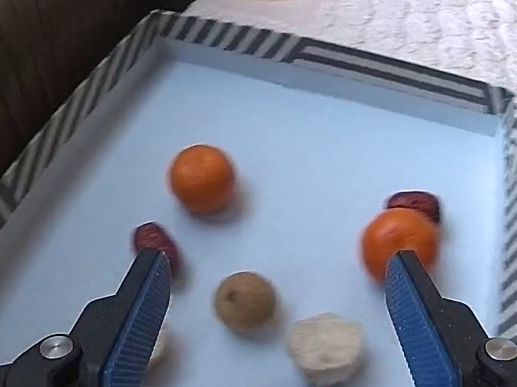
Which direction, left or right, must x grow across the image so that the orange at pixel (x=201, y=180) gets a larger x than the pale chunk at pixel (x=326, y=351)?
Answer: left
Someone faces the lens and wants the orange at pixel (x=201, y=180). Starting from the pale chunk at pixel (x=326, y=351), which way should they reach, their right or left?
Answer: right
